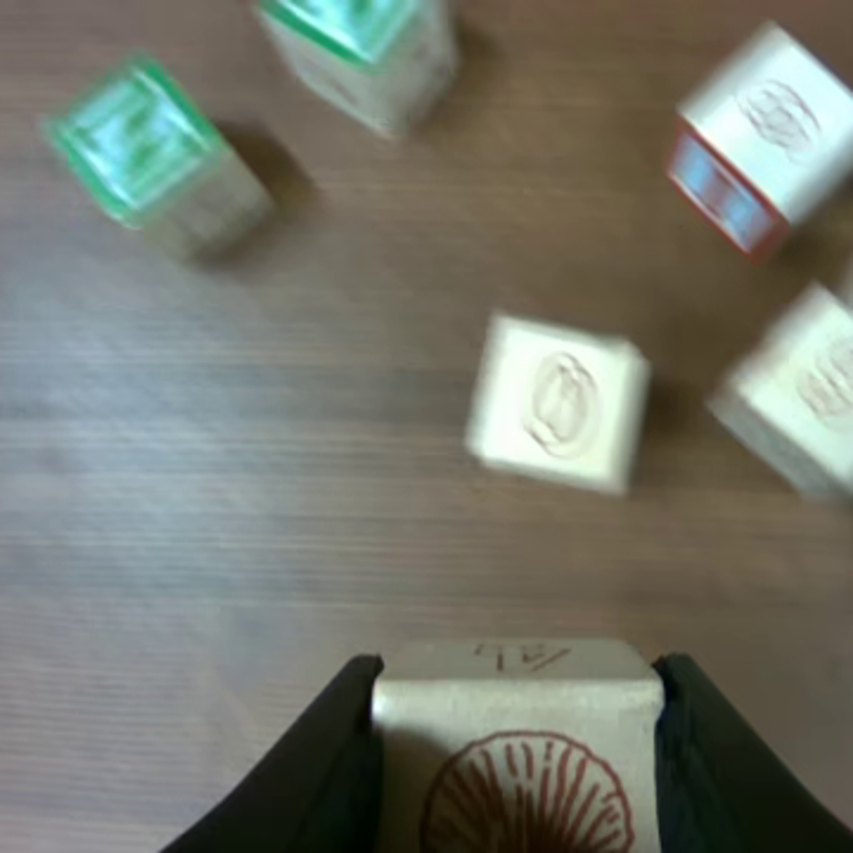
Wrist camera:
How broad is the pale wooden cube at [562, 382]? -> The pale wooden cube at [562, 382] is approximately 35 mm in width.
